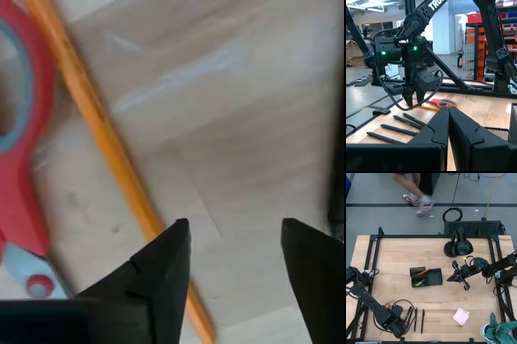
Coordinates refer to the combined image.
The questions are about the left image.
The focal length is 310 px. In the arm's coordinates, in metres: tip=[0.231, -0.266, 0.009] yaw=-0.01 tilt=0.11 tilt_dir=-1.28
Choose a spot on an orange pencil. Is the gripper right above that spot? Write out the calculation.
Orange pencil: pixel (115, 154)
Where the gripper would land: (230, 214)
Error right in the image ≈ -0.040 m
Error up in the image ≈ 0.027 m
Image right, in the arm's axes = (cos(yaw), sin(yaw)) = (cos(-0.01), sin(-0.01)) = (1.000, -0.010)
Image up, in the arm's axes = (-sin(yaw), cos(yaw)) = (0.010, 1.000)
Move = error right × image right + error up × image up = -0.040 × (1.000, -0.010) + 0.027 × (0.010, 1.000) = (-0.040, 0.027) m
New position = tip + move = (0.231, -0.266) + (-0.040, 0.027) = (0.191, -0.239) m
Distance to move = √((-0.040)² + 0.027²) = 0.048 m
Lined up (within 0.02 m)? 0.048 ≥ 0.02, so no
